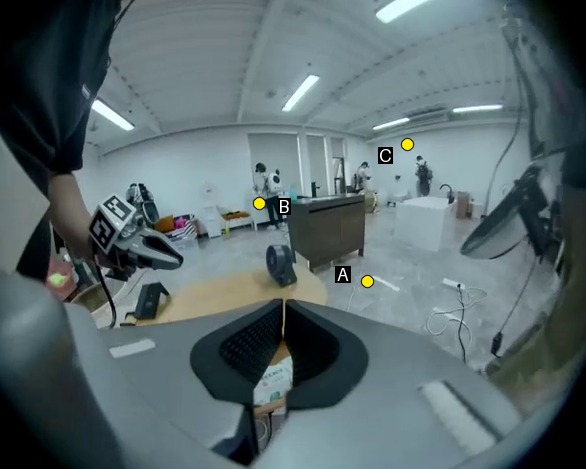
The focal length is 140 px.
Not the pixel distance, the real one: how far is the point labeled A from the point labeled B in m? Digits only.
2.77

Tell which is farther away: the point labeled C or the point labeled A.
point labeled C

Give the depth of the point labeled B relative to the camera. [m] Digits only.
3.30

